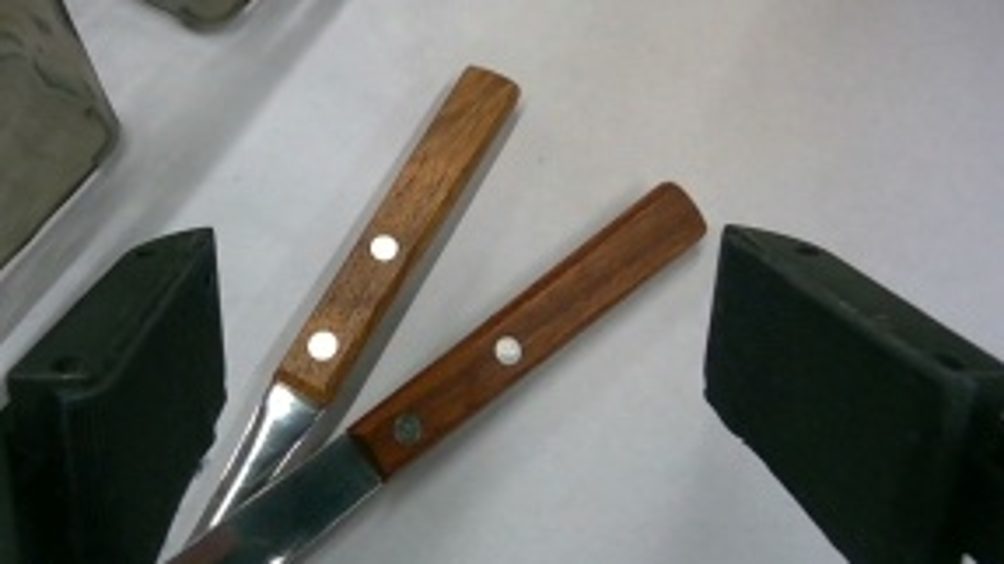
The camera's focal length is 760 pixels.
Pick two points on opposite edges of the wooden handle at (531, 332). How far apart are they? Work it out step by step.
Physical size ≈ 1.3 cm
Endpoints: (510, 305), (549, 355)
Apparent size = √((549 - 510)² + (355 - 305)²) = 63 px
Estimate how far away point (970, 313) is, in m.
0.183
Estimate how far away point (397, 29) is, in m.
0.219
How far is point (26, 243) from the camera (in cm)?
17.9
